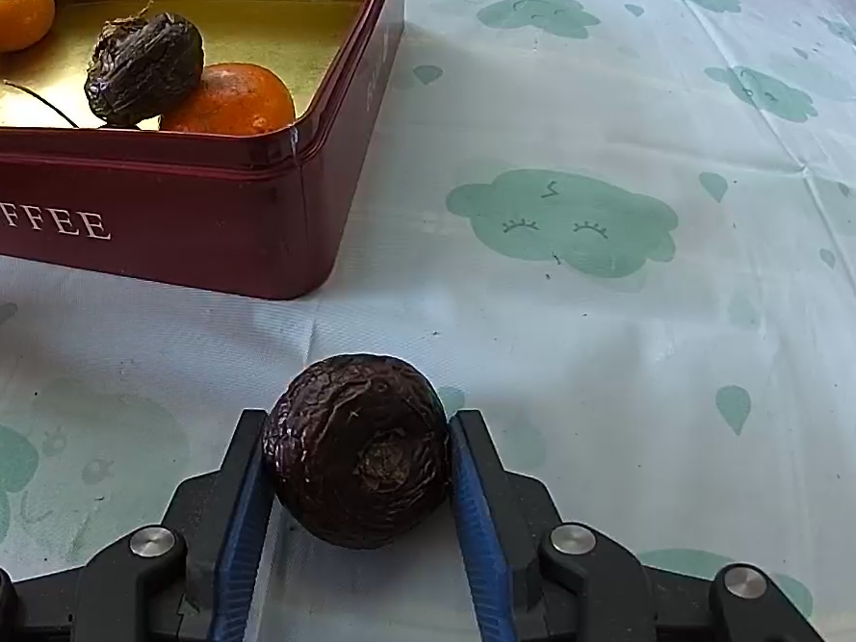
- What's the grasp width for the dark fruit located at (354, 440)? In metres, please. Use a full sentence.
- The true width of the dark fruit located at (354, 440) is 0.035 m.
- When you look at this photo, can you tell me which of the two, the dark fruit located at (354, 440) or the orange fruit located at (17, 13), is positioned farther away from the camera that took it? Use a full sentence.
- For the dark fruit located at (354, 440) versus the orange fruit located at (17, 13), the deeper object is the orange fruit.
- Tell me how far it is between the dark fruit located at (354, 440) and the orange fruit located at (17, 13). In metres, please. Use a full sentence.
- Going straight from the dark fruit located at (354, 440) to the orange fruit located at (17, 13) covers 0.267 m.
